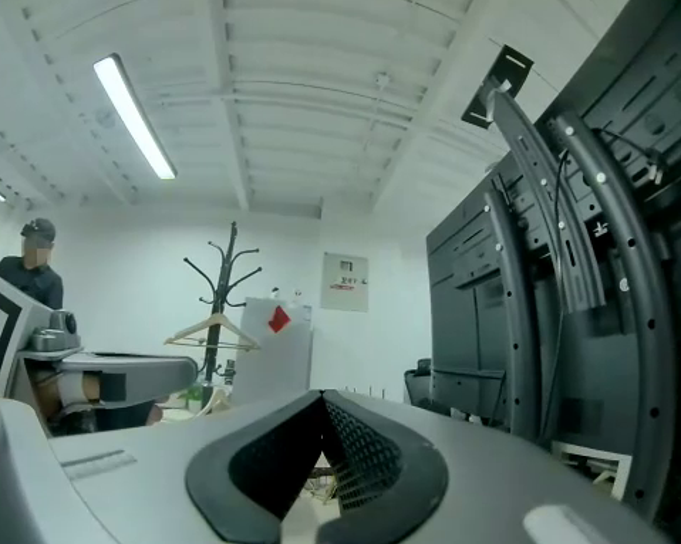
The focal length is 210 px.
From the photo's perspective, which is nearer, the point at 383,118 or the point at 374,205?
the point at 383,118

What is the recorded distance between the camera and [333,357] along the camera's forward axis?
184.3 centimetres

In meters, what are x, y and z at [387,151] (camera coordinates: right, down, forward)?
(0.450, -1.136, 1.882)

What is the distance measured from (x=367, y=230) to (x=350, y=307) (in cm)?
90.3

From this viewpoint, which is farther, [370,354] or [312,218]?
[312,218]

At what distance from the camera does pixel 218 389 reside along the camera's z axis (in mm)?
734

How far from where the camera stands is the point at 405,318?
7.024 feet

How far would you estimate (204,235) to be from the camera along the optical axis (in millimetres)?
2173

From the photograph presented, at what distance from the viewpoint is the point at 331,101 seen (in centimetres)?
143.6

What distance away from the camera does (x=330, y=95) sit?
138.8 cm

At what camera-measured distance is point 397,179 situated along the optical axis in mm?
1978

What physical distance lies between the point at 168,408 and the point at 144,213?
8.457ft

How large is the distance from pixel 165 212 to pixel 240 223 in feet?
3.472

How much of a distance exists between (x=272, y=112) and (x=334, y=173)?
2.870 feet

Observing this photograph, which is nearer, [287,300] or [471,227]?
[471,227]

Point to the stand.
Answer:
(563, 256)

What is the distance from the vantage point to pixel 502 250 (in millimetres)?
357

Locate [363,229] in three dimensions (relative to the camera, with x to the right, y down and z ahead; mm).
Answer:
(256, -478, 2390)
